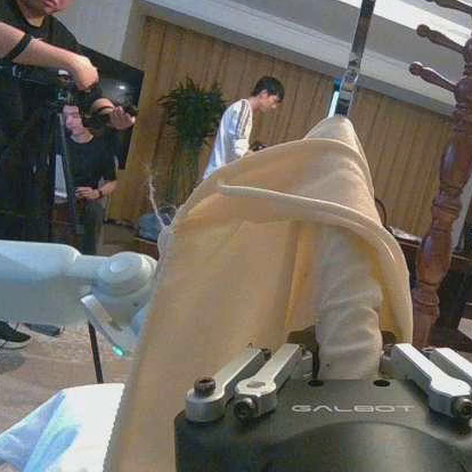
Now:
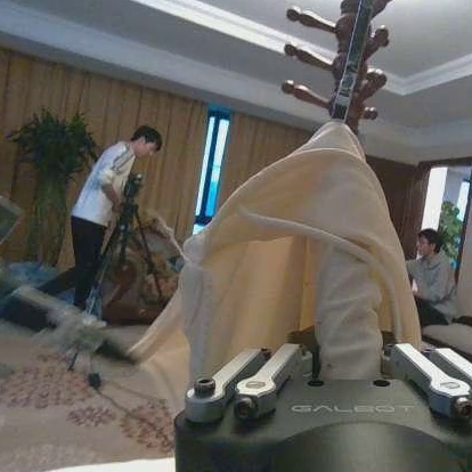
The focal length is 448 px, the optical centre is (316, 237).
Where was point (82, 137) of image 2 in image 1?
[217, 104]
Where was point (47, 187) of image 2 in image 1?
[184, 149]
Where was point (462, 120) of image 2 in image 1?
out of view
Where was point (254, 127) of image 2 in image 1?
[377, 104]
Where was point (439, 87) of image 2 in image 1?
out of view
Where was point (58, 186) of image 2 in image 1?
[194, 148]
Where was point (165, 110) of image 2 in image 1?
[293, 82]
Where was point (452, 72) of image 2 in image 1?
out of view
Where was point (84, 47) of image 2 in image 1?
[227, 20]
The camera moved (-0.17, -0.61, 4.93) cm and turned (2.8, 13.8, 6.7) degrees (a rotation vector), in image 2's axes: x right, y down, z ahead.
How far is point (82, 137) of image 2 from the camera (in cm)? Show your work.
Same point in image 1: (217, 104)
Lens distortion: small
With the camera's turn undone = (217, 104) rotated by (-2.8, -13.8, -6.7) degrees = (82, 136)
Shift in y = 136 − 137 = -1 px, too small to triangulate
Depth by eye ≈ 417.9 cm
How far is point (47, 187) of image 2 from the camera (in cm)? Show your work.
Same point in image 1: (184, 149)
Lens distortion: small
With the camera's turn undone = (184, 149) rotated by (-2.8, -13.8, -6.7) degrees = (47, 187)
Shift in x = 47 − 47 = 0 px, too small to triangulate
Depth by eye ≈ 416.6 cm
